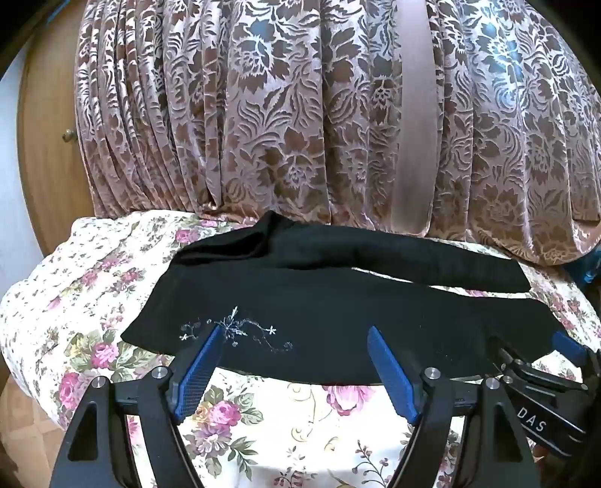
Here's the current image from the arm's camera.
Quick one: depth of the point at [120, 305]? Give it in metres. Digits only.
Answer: 0.329
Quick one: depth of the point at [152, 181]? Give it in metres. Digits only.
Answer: 0.544
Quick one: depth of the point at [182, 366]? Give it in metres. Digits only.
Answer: 0.073
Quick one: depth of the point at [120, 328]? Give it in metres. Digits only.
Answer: 0.282
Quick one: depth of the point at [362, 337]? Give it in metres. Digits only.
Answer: 0.284
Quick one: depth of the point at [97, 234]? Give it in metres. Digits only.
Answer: 0.535
